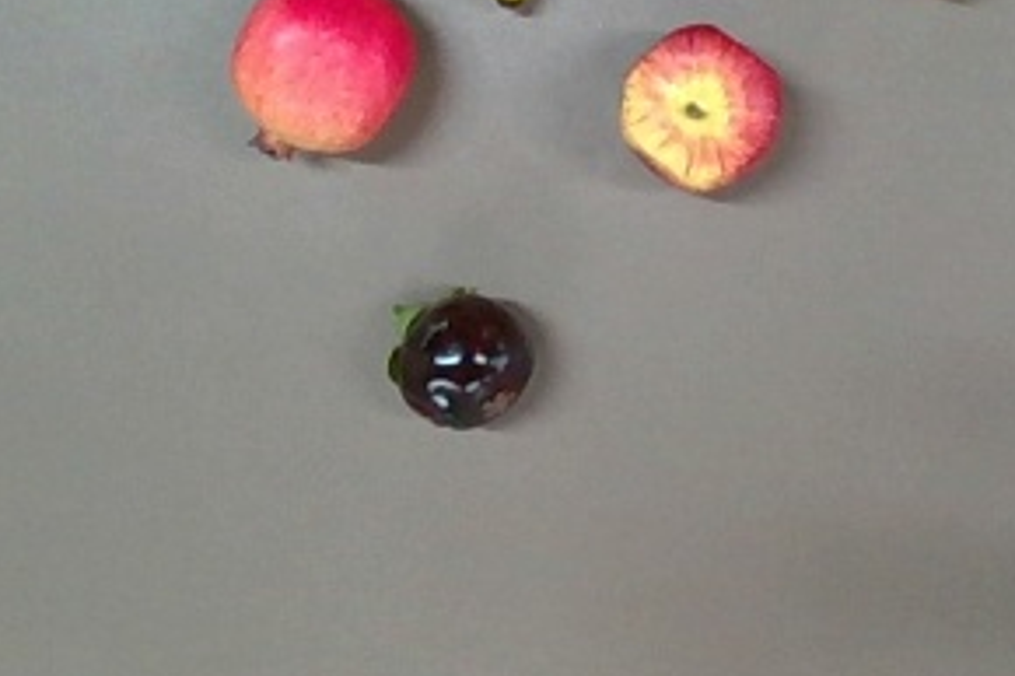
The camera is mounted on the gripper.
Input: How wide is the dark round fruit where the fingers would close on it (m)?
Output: Around 0.057 m across.
